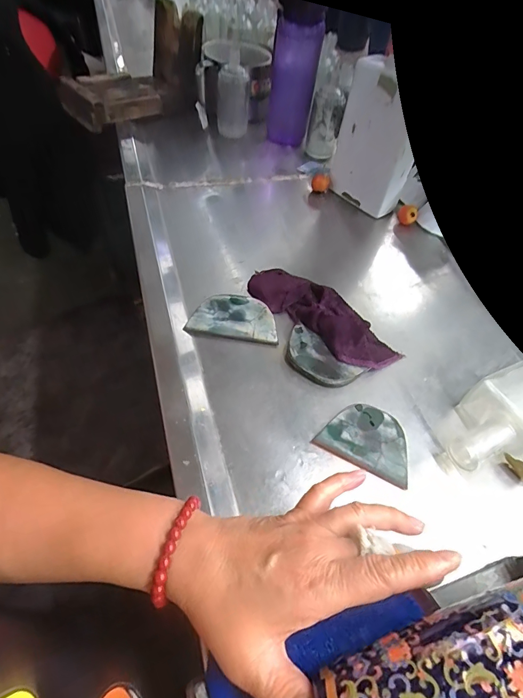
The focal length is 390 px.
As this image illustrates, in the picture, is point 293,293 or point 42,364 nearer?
point 293,293

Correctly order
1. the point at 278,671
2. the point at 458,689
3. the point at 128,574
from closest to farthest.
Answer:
1. the point at 458,689
2. the point at 278,671
3. the point at 128,574

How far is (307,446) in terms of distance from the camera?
13.48 inches

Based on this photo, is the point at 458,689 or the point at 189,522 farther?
the point at 189,522

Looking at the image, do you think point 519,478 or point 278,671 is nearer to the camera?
point 278,671

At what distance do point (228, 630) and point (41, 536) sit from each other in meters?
0.123

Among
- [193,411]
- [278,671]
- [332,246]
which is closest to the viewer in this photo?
[278,671]

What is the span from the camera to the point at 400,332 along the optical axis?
0.446 metres

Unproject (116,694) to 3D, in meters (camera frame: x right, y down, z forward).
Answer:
(-0.084, 0.201, 0.223)

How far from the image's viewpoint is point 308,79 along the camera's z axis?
0.653 meters

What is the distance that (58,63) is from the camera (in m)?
1.244

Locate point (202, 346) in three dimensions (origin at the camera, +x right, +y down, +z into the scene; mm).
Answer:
(-61, -3, 404)

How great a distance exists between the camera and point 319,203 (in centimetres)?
62.9

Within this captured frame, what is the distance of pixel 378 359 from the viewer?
408 millimetres

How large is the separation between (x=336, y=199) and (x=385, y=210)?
0.083 m

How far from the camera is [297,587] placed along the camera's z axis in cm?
20.0

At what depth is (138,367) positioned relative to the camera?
3.576ft

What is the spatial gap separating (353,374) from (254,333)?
0.366 ft

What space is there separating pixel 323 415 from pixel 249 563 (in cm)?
17.2

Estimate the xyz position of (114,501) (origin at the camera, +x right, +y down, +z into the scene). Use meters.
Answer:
(-0.094, 0.098, 0.247)

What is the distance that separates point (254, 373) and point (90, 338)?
0.865 meters

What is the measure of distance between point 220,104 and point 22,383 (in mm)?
796

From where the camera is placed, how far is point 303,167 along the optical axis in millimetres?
655
